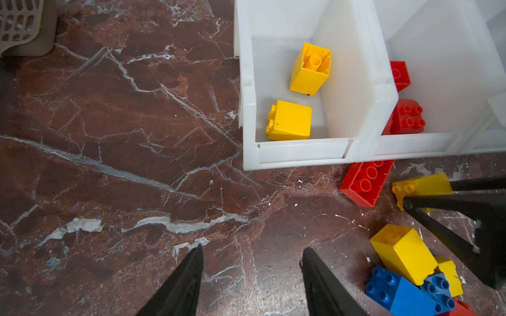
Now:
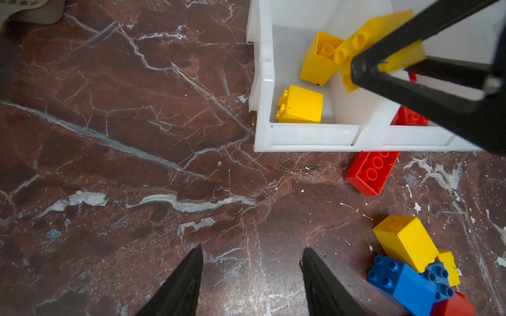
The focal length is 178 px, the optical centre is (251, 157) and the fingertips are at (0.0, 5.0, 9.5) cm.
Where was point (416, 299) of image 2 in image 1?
[414, 313]
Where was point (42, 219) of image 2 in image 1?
[42, 248]
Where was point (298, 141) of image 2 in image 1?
[287, 157]
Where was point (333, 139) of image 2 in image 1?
[323, 153]
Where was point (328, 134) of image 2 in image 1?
[317, 148]
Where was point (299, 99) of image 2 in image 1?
[287, 114]
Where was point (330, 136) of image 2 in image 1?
[320, 150]
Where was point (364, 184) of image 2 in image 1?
[358, 196]
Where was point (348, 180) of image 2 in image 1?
[342, 191]
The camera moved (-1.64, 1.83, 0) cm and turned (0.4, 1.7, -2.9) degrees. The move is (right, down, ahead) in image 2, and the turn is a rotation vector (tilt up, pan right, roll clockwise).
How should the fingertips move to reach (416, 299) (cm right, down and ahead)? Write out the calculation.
In image 1: (414, 313)
Lens distortion: small
With the camera's turn undone = (414, 313) rotated by (-0.4, -1.7, 2.9) degrees = (398, 319)
Shift in y = 319 - 299 = 20 px
Pixels from centre = 319 - 157 = 162 px
Depth = (focal length * move down - pixels from centre * move ahead) / shift = (178 * 1.83 - 162 * 0) / 20 = (325.74 - 0) / 20 = 325.74 / 20 = 16.3 cm
Right of the camera ~ 15.2 cm
Down from the camera ~ 12.3 cm
From the fingertips = (right, down, depth) - fingertips = (15.2, 12.3, 16.3) - (0.0, 5.0, 9.5) = (15.2, 7.3, 6.8) cm
Would closing now pinch that exact spot? no
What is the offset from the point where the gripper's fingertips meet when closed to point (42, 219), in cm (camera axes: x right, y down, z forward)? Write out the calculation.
In image 1: (42, 248)
Lens distortion: small, but non-square pixels can throw off triangulation
Estimated depth ~ 15.9 cm
Right of the camera ~ -18.8 cm
Down from the camera ~ 5.3 cm
From the fingertips = (right, down, depth) - fingertips = (-18.8, 5.3, 15.9) - (0.0, 5.0, 9.5) = (-18.8, 0.3, 6.4) cm
Would closing now pinch that exact spot? no
